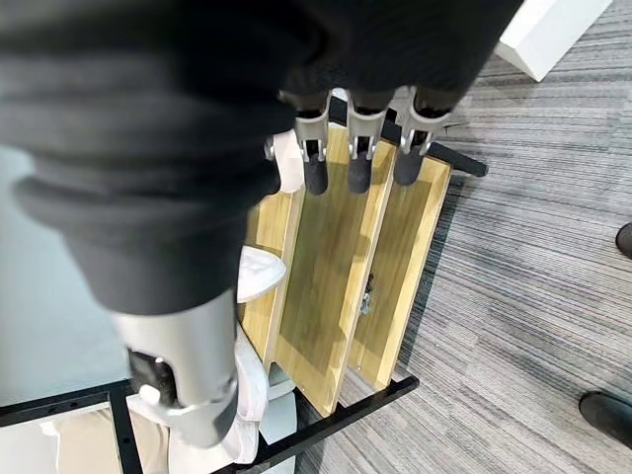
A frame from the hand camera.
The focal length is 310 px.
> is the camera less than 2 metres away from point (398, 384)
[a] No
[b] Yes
[b] Yes
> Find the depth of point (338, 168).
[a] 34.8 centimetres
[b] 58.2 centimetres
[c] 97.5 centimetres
[b] 58.2 centimetres
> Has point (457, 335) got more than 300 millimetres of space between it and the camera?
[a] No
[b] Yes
[b] Yes
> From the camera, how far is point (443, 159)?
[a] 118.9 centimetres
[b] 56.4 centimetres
[b] 56.4 centimetres
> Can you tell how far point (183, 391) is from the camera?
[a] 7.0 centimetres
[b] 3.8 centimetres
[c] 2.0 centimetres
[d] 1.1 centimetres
[a] 7.0 centimetres
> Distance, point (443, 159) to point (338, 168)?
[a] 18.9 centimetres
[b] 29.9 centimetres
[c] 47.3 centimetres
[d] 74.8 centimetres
[a] 18.9 centimetres
